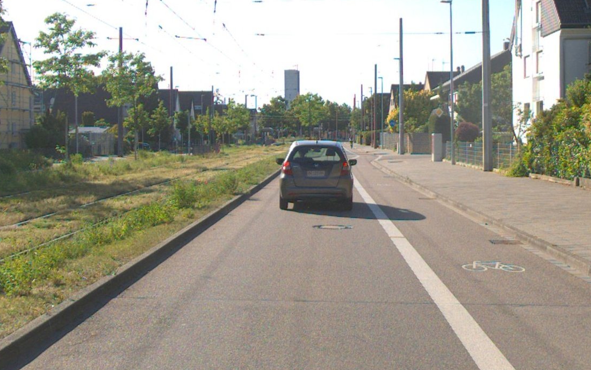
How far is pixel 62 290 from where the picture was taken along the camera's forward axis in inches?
328

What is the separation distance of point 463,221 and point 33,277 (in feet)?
34.3

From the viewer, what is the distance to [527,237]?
539 inches

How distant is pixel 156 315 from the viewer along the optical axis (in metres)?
7.74

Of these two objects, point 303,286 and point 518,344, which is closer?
point 518,344

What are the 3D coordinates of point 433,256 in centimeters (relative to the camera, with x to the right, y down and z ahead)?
(187, 92, 1170)

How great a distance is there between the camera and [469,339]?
272 inches

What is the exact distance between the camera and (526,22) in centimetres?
5240

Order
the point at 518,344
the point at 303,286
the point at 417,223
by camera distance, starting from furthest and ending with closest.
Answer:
the point at 417,223, the point at 303,286, the point at 518,344

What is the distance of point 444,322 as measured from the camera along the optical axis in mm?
7425

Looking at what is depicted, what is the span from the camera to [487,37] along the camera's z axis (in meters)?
37.7

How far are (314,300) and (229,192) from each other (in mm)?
14722

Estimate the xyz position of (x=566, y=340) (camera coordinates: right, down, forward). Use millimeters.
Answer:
(2162, 1180, 6878)

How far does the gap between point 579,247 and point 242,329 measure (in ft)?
21.3

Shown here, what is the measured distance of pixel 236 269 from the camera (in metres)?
10.4

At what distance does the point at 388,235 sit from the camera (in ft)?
47.4

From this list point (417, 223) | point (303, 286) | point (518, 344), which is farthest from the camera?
point (417, 223)

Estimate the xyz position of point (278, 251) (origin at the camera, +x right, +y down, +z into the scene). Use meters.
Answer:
(-0.24, 0.88, 12.22)

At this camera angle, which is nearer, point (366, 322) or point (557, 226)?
point (366, 322)

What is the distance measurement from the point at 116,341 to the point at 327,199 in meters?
12.1

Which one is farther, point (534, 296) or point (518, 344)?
point (534, 296)

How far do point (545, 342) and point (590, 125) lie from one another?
1870 cm

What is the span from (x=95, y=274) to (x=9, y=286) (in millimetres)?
853
